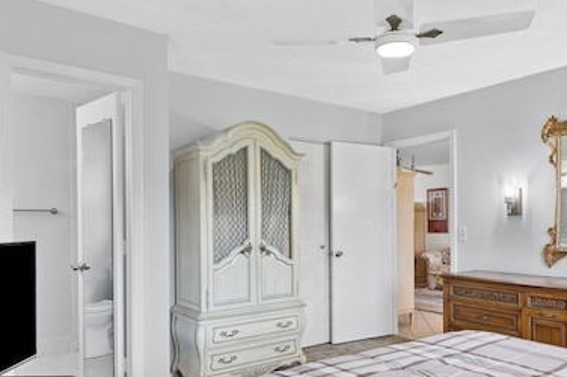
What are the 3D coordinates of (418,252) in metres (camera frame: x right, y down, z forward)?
(2.54, 1.21, 8.89)

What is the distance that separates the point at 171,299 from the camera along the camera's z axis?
384 centimetres

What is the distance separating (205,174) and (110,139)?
65cm

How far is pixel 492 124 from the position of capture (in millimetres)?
4216

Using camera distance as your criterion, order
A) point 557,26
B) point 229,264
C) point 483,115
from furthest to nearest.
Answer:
point 483,115, point 229,264, point 557,26

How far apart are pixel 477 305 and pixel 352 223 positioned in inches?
60.8

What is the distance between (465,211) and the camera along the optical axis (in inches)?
173

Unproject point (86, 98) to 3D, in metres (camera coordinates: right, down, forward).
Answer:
(-1.82, -0.82, 4.71)

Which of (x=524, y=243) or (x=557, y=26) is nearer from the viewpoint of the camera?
(x=557, y=26)

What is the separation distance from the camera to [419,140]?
16.0 ft

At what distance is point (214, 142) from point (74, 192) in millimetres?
2055

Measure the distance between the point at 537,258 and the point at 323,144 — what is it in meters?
2.21

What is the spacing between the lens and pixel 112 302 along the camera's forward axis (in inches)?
124

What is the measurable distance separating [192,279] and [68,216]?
193 cm

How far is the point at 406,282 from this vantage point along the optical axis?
5.49 metres

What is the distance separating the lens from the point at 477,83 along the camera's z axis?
419cm

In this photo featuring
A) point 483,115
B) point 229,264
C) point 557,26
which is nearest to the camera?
point 557,26

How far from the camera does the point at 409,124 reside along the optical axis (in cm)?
500

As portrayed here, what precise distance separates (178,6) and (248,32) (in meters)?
0.49

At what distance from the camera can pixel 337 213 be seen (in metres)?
4.75

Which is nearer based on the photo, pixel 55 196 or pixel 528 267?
pixel 528 267

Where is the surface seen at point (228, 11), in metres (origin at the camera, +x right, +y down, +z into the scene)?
(-0.31, -1.01, 2.90)

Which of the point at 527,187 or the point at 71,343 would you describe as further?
the point at 71,343
